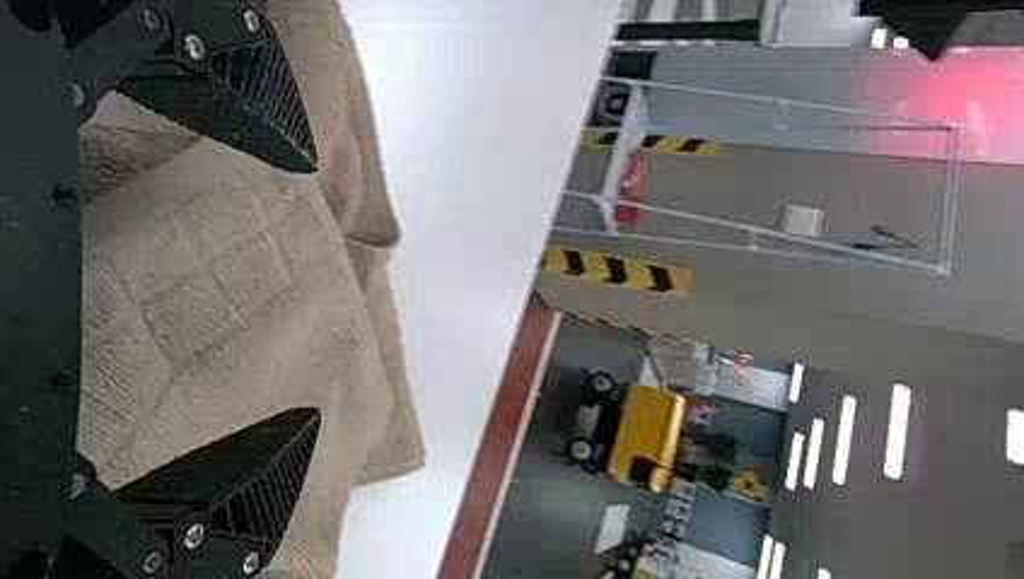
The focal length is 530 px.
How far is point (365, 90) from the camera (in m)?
0.298
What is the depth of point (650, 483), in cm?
374.3
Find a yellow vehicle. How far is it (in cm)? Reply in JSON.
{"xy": [638, 430], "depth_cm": 389.0}
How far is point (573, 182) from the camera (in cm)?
243.4
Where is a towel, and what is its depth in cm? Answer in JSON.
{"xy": [240, 319], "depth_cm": 24.9}
